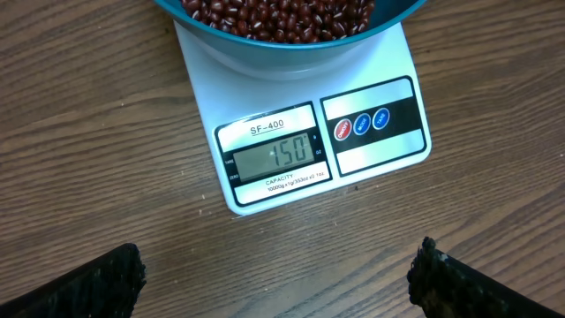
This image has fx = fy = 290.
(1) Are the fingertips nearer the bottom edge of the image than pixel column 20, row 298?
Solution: No.
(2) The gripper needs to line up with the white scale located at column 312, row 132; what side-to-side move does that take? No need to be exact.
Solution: Just about 2 centimeters right.
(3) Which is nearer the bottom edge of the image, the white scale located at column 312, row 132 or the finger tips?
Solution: The finger tips are nearer the bottom of the image than the white scale located at column 312, row 132.
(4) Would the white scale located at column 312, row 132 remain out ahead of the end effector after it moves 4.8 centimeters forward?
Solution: Yes
